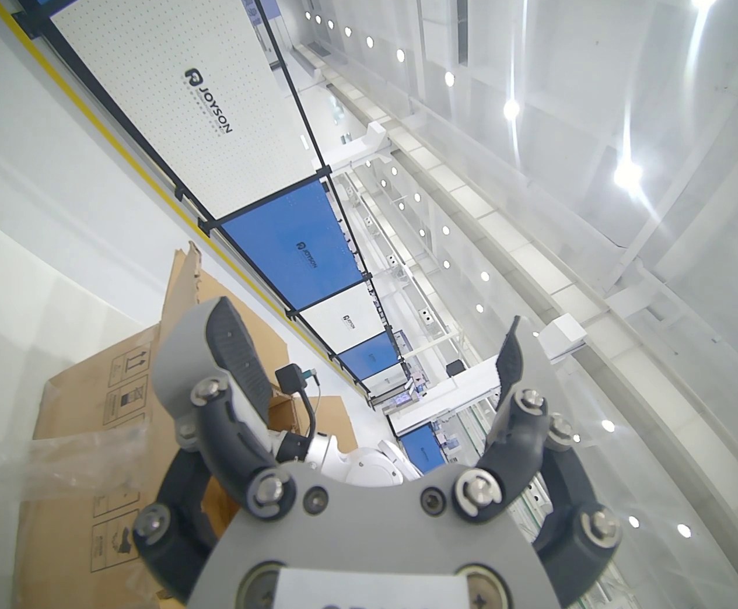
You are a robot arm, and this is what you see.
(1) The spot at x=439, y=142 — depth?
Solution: around 653.4 cm
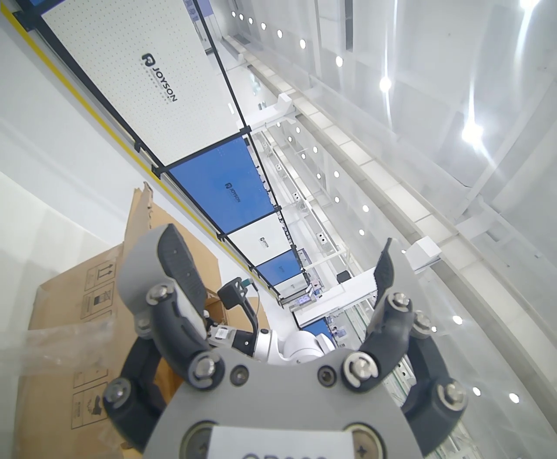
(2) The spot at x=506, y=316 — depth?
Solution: around 369.7 cm
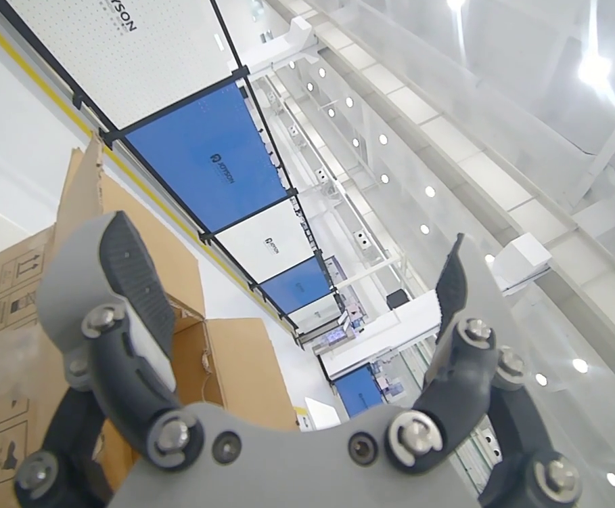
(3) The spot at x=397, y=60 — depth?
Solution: around 602.3 cm
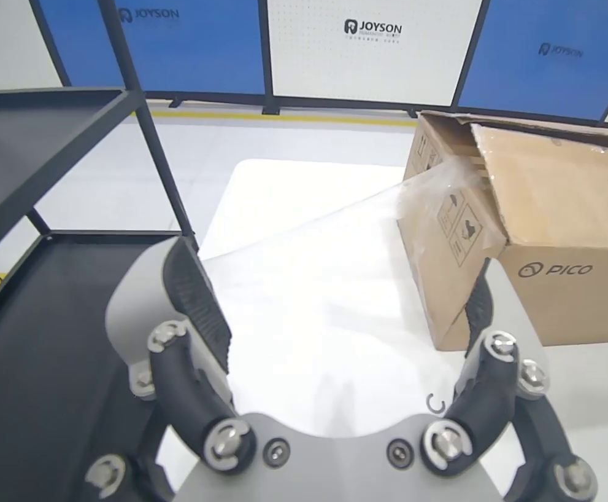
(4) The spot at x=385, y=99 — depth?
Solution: around 230.7 cm
